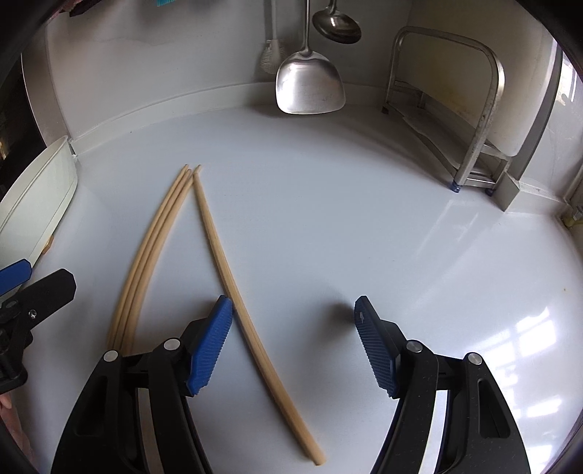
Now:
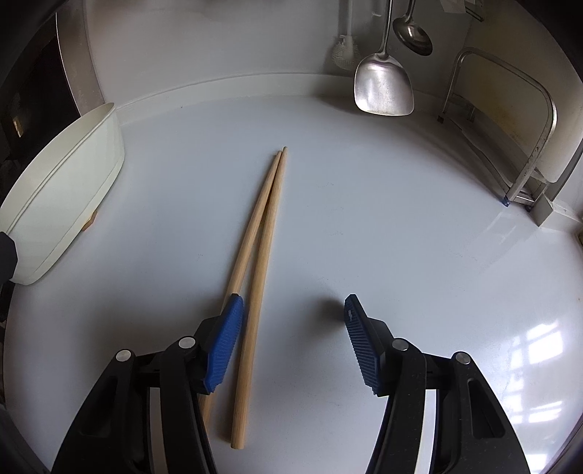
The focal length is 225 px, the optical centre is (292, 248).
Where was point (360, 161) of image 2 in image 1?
[265, 166]
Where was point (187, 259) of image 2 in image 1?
[103, 273]
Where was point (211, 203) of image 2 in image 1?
[126, 224]
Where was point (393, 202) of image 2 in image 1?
[288, 204]
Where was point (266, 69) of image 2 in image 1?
[202, 86]
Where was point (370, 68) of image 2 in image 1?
[292, 67]
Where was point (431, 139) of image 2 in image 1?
[365, 132]
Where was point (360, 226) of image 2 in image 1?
[241, 233]
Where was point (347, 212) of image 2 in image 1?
[232, 220]
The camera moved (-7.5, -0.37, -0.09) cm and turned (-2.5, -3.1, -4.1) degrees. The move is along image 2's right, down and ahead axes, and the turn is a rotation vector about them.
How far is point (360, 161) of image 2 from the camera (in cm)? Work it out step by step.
In image 1: (265, 166)
Lens distortion: too large to triangulate
Depth ≈ 20.2 cm
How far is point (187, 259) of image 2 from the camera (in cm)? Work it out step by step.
In image 1: (103, 273)
Lens distortion: too large to triangulate
Depth ≈ 14.1 cm
